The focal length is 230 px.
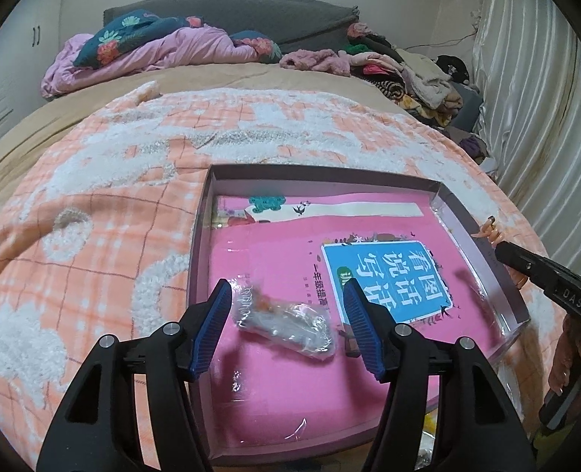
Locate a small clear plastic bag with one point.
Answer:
[286, 327]

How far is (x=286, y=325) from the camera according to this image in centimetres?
12.4

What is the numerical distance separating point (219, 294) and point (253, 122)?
14.23 inches

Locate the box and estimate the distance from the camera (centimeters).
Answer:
(467, 244), 23.1 centimeters

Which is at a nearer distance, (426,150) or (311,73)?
(426,150)

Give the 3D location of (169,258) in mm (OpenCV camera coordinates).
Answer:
(-97, 19, 168)

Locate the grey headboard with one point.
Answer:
(230, 10)

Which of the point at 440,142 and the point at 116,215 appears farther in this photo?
the point at 440,142

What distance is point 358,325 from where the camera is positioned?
90 mm

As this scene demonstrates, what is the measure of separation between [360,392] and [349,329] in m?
0.048

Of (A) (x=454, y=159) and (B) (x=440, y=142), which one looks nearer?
(A) (x=454, y=159)

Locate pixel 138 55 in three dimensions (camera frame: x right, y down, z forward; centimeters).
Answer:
(-79.1, -93.5, 73.2)

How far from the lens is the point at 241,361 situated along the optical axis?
0.421 feet

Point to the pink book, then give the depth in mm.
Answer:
(279, 383), 123 mm

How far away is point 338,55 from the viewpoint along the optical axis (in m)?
1.436

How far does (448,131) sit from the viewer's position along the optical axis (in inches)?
48.11

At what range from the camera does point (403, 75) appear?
46.84 inches

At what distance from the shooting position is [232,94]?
49.4 cm

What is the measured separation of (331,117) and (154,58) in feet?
3.612

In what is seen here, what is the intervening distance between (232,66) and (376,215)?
1.130m

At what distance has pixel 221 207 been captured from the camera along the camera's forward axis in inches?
8.45

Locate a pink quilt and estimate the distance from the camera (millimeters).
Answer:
(154,51), 766 millimeters

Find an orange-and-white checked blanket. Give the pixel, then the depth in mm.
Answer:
[97,213], 171 mm
